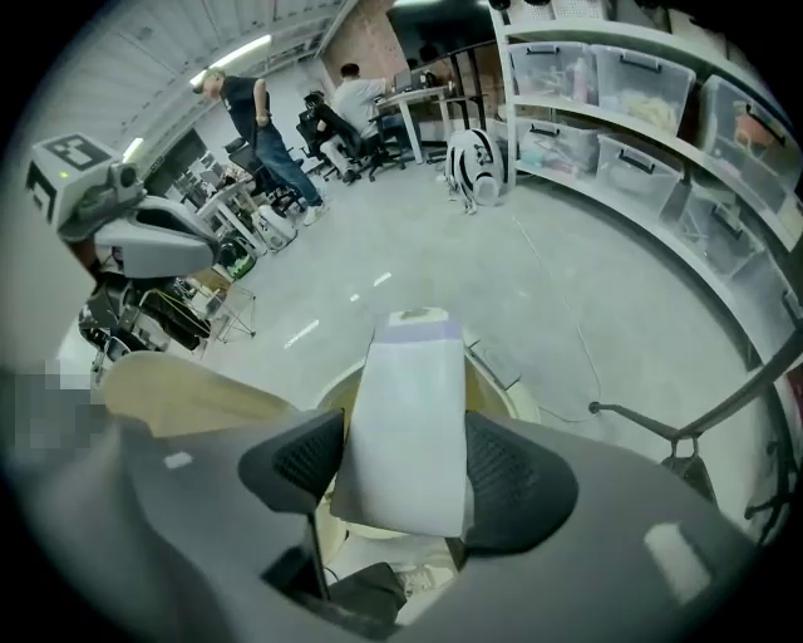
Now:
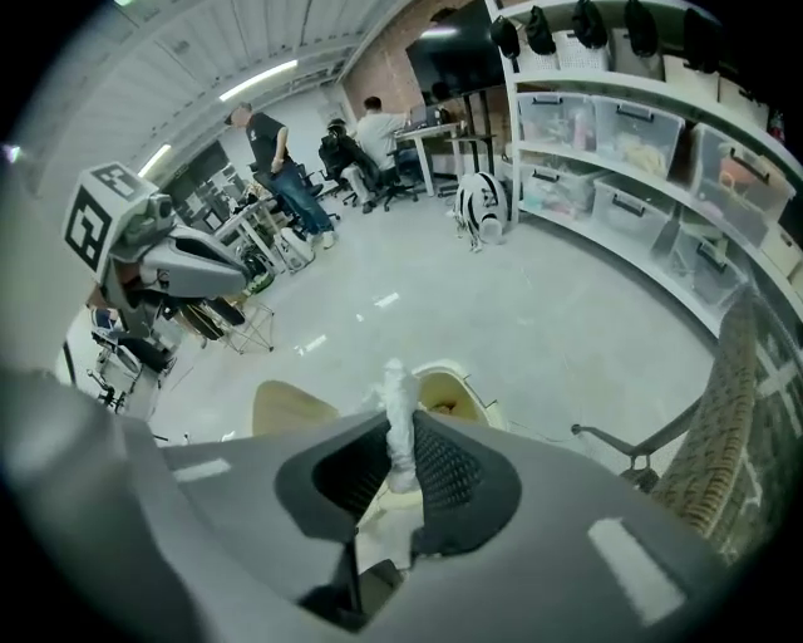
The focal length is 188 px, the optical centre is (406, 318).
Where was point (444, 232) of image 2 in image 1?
[435, 198]
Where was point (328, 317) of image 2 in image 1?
[310, 295]
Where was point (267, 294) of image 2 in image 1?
[249, 278]
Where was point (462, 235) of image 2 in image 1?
[455, 198]
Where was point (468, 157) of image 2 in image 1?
[458, 121]
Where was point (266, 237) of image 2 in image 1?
[248, 221]
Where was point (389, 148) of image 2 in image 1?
[371, 114]
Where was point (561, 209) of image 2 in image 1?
[562, 167]
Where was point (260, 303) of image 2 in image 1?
[241, 288]
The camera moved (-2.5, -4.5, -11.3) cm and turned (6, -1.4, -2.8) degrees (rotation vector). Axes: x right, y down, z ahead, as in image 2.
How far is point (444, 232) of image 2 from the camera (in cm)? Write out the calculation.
Match in image 1: (435, 198)
Lens distortion: too large to triangulate
Depth ≈ 139.2 cm
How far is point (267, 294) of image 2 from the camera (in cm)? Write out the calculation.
Match in image 1: (249, 278)
Lens distortion: too large to triangulate
Depth ≈ 165.2 cm
